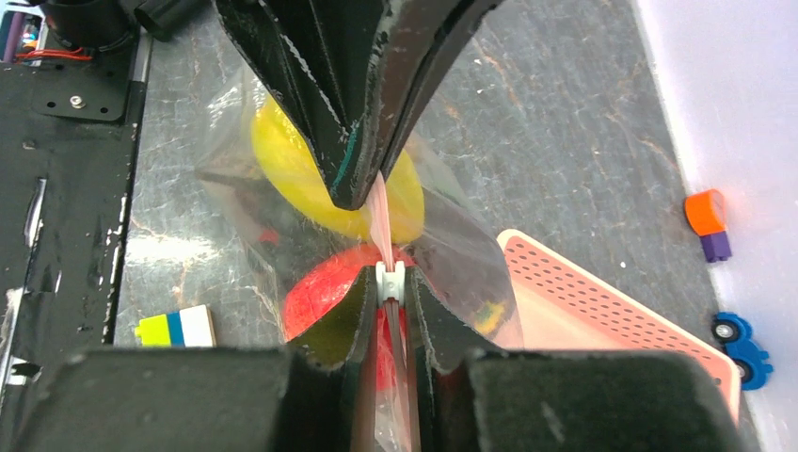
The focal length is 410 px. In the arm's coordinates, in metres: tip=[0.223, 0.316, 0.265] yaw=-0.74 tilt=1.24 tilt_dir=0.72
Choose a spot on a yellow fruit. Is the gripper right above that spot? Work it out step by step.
Yellow fruit: at (406, 201)
Where the gripper would land: (307, 329)
Offset right in the picture ≈ 0.011 m
Offset up in the picture ≈ 0.036 m
Picture right, in the arm's axes = (cos(yaw), sin(yaw)) = (cos(-0.74), sin(-0.74)) = (0.738, -0.674)
Picture up, in the arm's axes = (-sin(yaw), cos(yaw)) = (0.674, 0.738)
Move = offset right × picture right + offset up × picture up = 0.011 × (0.738, -0.674) + 0.036 × (0.674, 0.738) = (0.032, 0.019) m
Goal = tip + move = (0.223, 0.316) + (0.032, 0.019) = (0.255, 0.335) m
Length of the move = √(0.032² + 0.019²) = 0.037 m
Lined up (within 0.02 m)? 0.037 ≥ 0.02, so no
